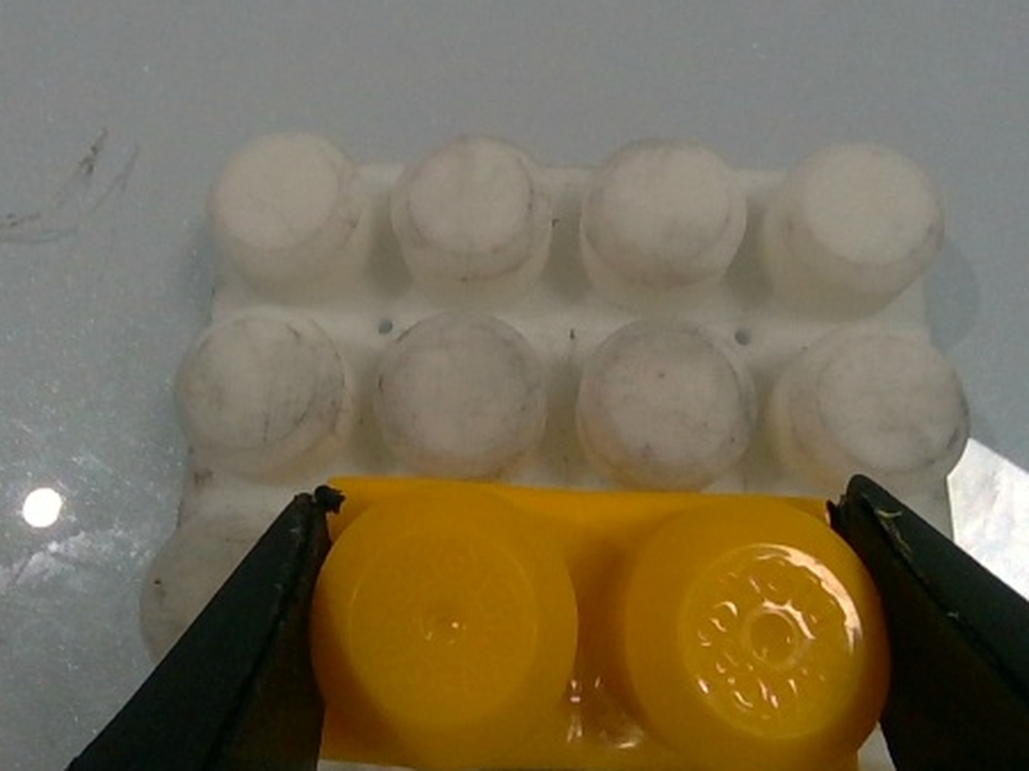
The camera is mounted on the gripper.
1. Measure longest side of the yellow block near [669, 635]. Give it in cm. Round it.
It's about 5 cm long.
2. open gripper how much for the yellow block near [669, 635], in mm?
About 26 mm, judging by the image.
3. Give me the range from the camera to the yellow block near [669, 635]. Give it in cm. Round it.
It's 8 cm away.
